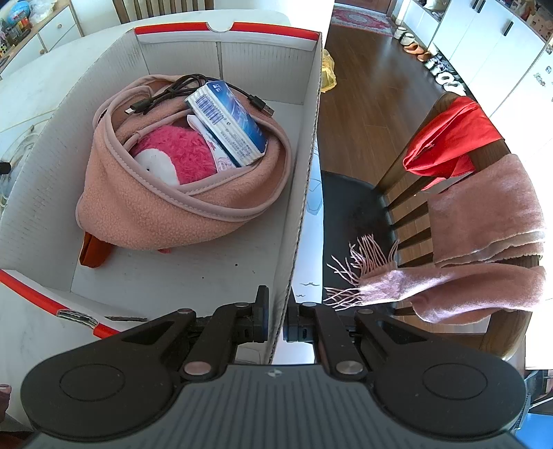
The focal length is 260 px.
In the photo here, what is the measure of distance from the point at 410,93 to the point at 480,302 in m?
1.686

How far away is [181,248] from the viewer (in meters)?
0.211

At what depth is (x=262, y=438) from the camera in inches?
1.38

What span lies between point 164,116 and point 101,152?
0.058 m

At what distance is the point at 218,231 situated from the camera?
16.4cm

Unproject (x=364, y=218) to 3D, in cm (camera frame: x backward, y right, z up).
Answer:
(-55.8, 20.4, 3.3)

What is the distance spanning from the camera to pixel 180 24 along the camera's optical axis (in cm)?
18.1

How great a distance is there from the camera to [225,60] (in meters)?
0.227

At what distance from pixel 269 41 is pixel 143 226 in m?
0.200

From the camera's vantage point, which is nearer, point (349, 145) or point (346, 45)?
point (349, 145)

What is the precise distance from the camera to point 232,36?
19.5 cm

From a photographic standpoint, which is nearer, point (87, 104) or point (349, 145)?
point (87, 104)

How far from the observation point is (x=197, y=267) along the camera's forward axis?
20.7cm

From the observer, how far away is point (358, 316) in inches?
3.26

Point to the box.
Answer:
[304,165]

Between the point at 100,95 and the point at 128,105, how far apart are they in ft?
0.208

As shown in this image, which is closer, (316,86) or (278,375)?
(278,375)

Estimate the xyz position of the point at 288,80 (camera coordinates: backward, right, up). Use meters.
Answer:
(-0.242, 0.014, 0.164)
